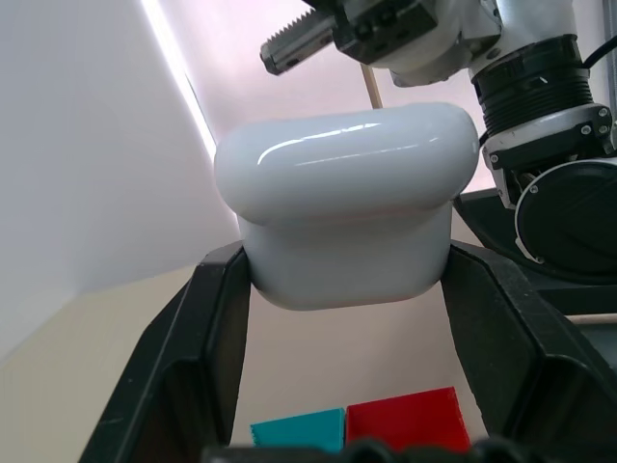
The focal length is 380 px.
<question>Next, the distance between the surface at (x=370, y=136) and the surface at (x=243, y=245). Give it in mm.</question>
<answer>41 mm</answer>
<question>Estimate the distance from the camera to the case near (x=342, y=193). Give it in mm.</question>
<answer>71 mm</answer>
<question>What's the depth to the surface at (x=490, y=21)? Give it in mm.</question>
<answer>209 mm</answer>
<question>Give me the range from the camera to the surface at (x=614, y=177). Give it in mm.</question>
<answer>181 mm</answer>
